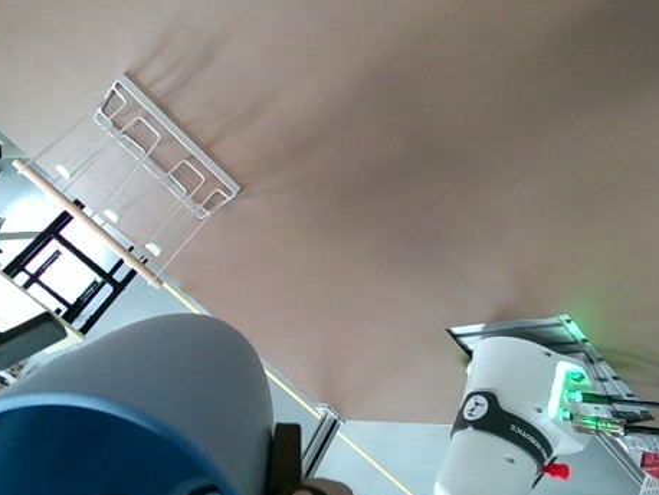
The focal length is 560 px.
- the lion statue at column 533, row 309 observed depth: Not found
- greater camera distance (the point at column 288, row 64, the point at column 423, row 354): The point at column 423, row 354
- the point at column 469, row 61 → the point at column 148, row 397 length: 0.474 m
- depth of the cup at column 91, row 459: 0.168 m
